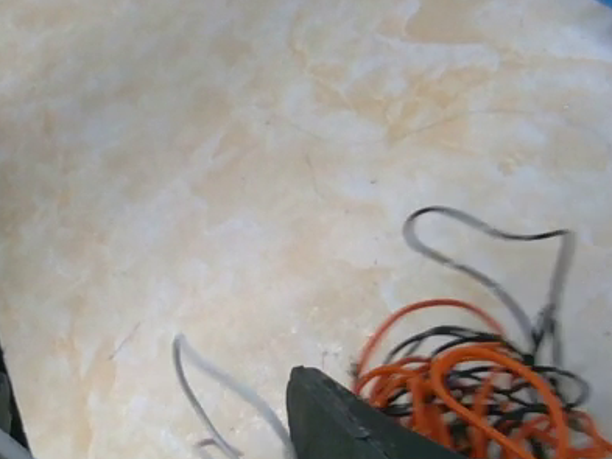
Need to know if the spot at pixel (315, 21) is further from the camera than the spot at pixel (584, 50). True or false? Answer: True.
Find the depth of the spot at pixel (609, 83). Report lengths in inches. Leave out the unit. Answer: 10.2
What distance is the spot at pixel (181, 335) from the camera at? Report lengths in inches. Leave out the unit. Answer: 10.5
